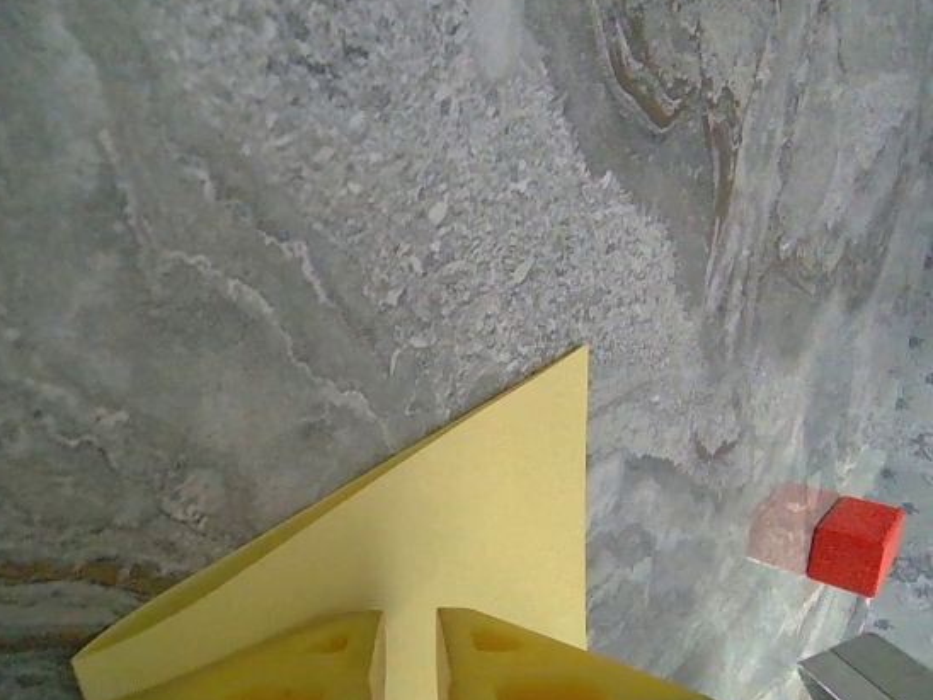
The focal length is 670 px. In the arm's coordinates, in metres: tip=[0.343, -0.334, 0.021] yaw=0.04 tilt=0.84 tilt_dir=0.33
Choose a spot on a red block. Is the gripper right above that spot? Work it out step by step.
Red block: pixel (855, 542)
Going straight down, the gripper lands at: (373, 627)
Error right in the image ≈ 0.316 m
Error up in the image ≈ -0.092 m, after correcting for the viewing angle (in raw pixels, the point is above the landing spot)
Image right, in the arm's axes = (cos(yaw), sin(yaw)) = (cos(0.04), sin(0.04)) = (0.999, 0.040)
Image up, in the arm's axes = (-sin(yaw), cos(yaw)) = (-0.040, 0.999)
Move = error right × image right + error up × image up = 0.316 × (0.999, 0.040) + (-0.092) × (-0.040, 0.999) = (0.319, -0.079) m
Goal = tip + move = (0.343, -0.334) + (0.319, -0.079) = (0.662, -0.413) m
Length of the move = √(0.319² + (-0.079)²) = 0.329 m
Lined up (within 0.02 m)? 0.329 ≥ 0.02, so no
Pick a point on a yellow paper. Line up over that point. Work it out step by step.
Yellow paper: pixel (469, 522)
Going straight down, the gripper lands at: (373, 627)
Error right in the image ≈ 0.021 m
Error up in the image ≈ 0.010 m
Image right, in the arm's axes = (cos(yaw), sin(yaw)) = (cos(0.04), sin(0.04)) = (0.999, 0.040)
Image up, in the arm's axes = (-sin(yaw), cos(yaw)) = (-0.040, 0.999)
Move = error right × image right + error up × image up = 0.021 × (0.999, 0.040) + 0.010 × (-0.040, 0.999) = (0.021, 0.011) m
Goal = tip + move = (0.343, -0.334) + (0.021, 0.011) = (0.364, -0.323) m
Length of the move = √(0.021² + 0.011²) = 0.024 m
Lined up to begin with (within 0.02 m)? 0.024 ≥ 0.02, so no
